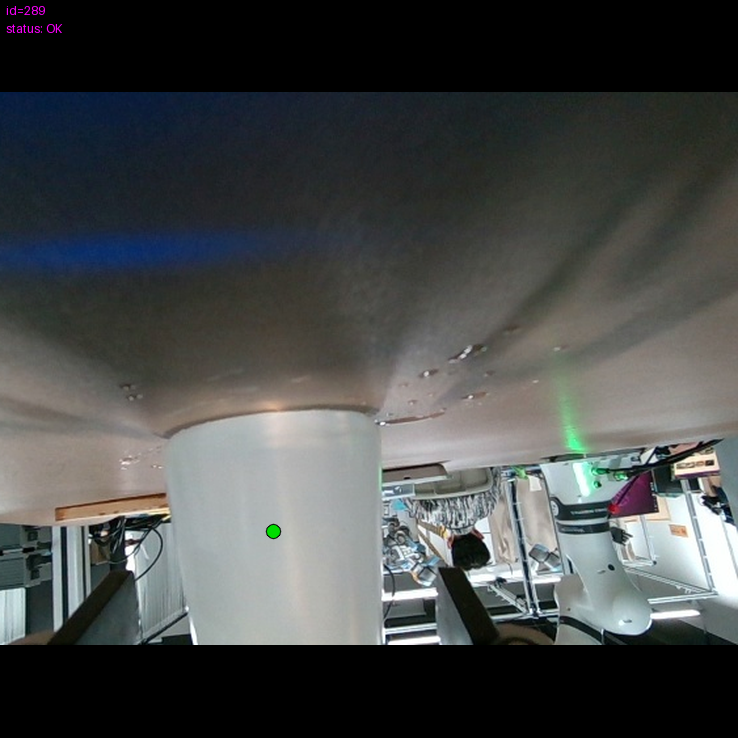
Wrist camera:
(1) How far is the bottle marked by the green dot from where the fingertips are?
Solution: 34 millimeters
